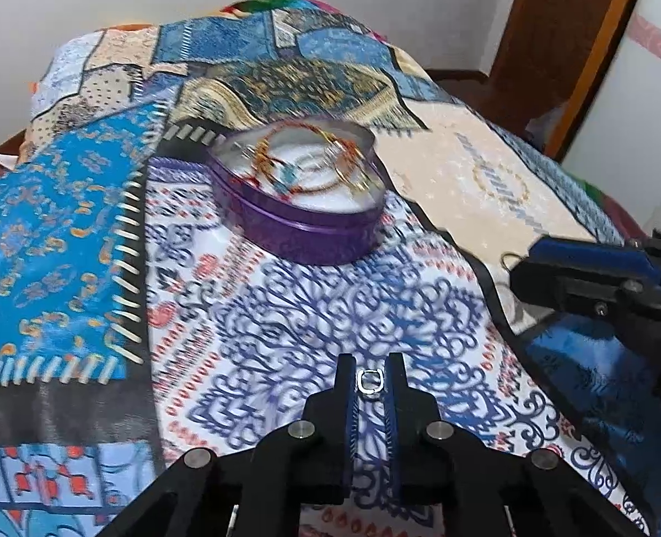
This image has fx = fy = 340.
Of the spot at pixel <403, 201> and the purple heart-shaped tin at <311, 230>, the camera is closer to the purple heart-shaped tin at <311, 230>.
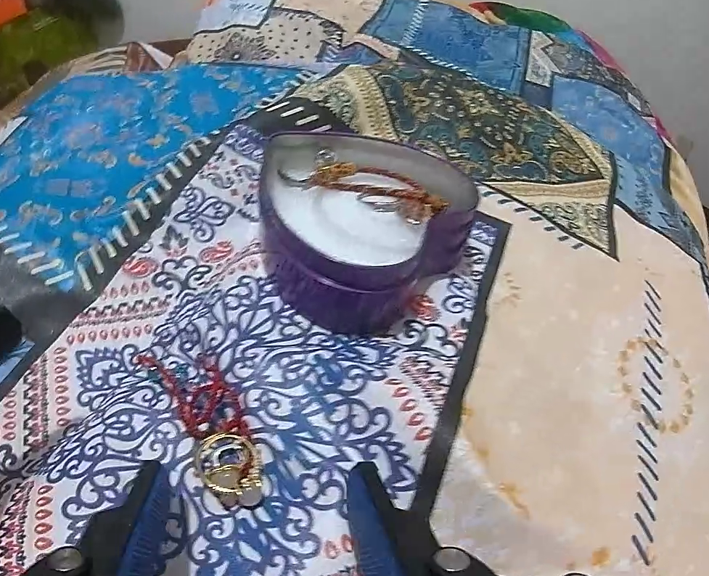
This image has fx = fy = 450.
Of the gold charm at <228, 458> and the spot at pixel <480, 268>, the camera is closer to the gold charm at <228, 458>.
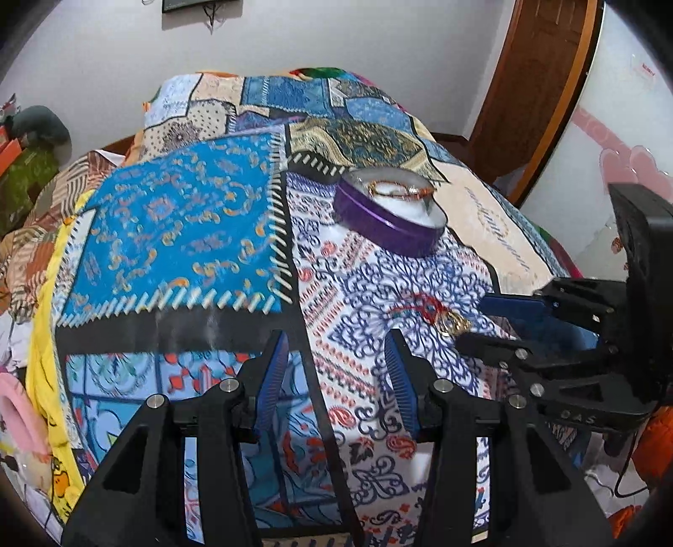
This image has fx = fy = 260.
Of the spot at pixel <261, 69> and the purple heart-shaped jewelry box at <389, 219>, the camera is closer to the purple heart-shaped jewelry box at <389, 219>.
